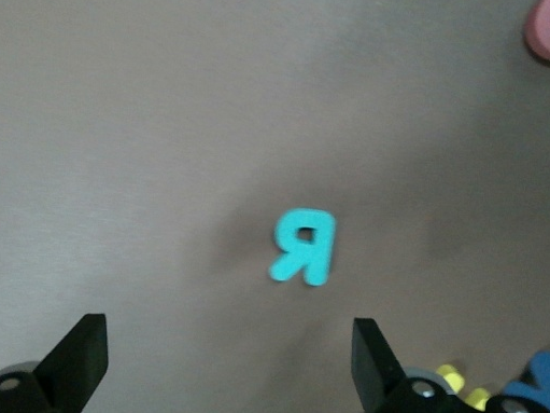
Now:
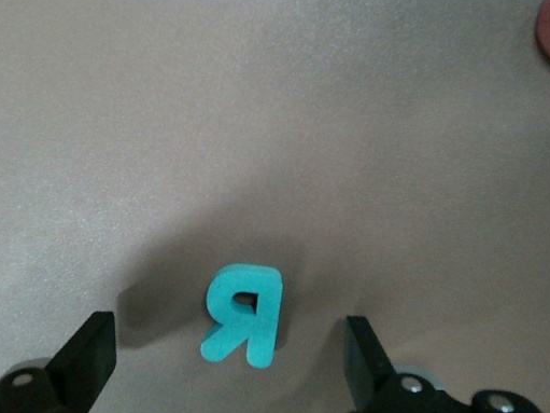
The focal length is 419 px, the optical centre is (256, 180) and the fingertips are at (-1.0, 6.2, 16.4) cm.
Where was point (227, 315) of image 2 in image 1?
[291, 245]
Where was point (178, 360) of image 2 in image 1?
[251, 280]
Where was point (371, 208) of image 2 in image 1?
[401, 166]
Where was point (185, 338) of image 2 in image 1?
[257, 262]
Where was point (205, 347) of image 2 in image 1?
[272, 270]
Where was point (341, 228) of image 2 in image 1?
[378, 181]
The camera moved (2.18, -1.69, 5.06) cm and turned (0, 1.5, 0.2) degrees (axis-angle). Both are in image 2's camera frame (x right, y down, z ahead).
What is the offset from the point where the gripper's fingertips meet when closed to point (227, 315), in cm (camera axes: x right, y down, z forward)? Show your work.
In image 1: (291, 245)
Lens distortion: small
Without the rotation = (291, 245) rotated by (0, -1.5, -0.2) degrees = (280, 245)
Parallax in y = 245 - 315 = -70 px
Pixels from centre = 245 - 180 = 65 px
Depth = (focal length · move down - pixels from centre · move ahead) / parallax = (419 · (-1.69) - 65 · 5.06) / (-70) = (-708.11 - 328.9) / (-70) = -1037.01 / (-70) = 14.8 cm
Right of the camera = (x - centre x) · depth / focal length = (227 - 256) · 14.8 / 419 = -1.0 cm
Down from the camera = (y - centre y) · depth / focal length = (315 - 180) · 14.8 / 419 = 4.8 cm
Offset = (right, down, depth) - fingertips = (-1.0, 4.8, 14.8) - (-1.0, 6.2, 16.4) = (0.0, -1.4, -1.6) cm
Between the fingers? maybe
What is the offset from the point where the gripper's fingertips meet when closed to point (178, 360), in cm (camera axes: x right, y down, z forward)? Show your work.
In image 1: (251, 280)
Lens distortion: small
Without the rotation = (251, 280) rotated by (0, -1.5, -0.2) degrees = (240, 280)
Parallax in y = 280 - 360 = -80 px
Pixels from centre = 280 - 180 = 100 px
Depth = (focal length · move down - pixels from centre · move ahead) / parallax = (419 · (-1.69) - 100 · 5.06) / (-80) = (-708.11 - 506) / (-80) = -1214.11 / (-80) = 15.2 cm
Right of the camera = (x - centre x) · depth / focal length = (178 - 256) · 15.2 / 419 = -2.8 cm
Down from the camera = (y - centre y) · depth / focal length = (360 - 180) · 15.2 / 419 = 6.5 cm
Offset = (right, down, depth) - fingertips = (-2.8, 6.5, 15.2) - (-1.0, 6.2, 16.4) = (-1.8, 0.3, -1.2) cm
Between the fingers? yes
